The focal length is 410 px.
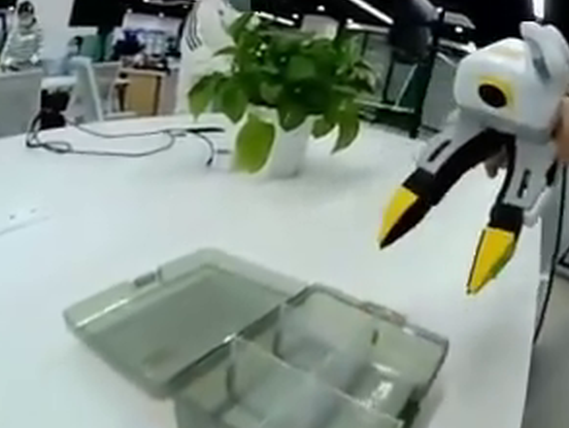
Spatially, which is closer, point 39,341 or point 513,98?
point 513,98

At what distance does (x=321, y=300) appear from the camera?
31.8 centimetres

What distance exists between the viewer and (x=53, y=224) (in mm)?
463

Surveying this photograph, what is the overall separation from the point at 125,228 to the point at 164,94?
4.529 meters

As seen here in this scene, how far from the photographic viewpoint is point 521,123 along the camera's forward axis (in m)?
0.254

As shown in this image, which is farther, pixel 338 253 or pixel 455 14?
pixel 455 14

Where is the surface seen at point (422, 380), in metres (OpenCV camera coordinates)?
(0.083, 0.101, 0.226)

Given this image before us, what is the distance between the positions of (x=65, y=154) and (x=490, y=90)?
0.802 metres

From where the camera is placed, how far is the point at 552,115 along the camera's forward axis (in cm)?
24.4

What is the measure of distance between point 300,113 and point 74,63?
4.755ft

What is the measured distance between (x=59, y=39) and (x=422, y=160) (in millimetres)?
4056

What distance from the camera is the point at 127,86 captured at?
447.4cm

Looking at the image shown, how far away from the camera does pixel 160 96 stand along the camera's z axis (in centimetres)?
459.9

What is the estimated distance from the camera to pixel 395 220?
297mm

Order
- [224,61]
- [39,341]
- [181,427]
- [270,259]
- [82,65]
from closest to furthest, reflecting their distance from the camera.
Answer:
[181,427], [39,341], [270,259], [224,61], [82,65]

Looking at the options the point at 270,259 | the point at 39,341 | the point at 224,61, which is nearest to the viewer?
the point at 39,341

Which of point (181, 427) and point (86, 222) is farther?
point (86, 222)

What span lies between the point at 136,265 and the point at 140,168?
37.1 centimetres

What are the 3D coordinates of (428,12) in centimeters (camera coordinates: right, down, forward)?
(71.1, -112.3, 194.1)

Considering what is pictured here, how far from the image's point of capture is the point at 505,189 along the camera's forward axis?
0.265 metres

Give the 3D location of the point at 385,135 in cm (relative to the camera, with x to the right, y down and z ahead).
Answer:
(44.2, -36.3, 179.1)

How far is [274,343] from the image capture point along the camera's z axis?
11.34 inches

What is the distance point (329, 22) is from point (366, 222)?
524.2 cm
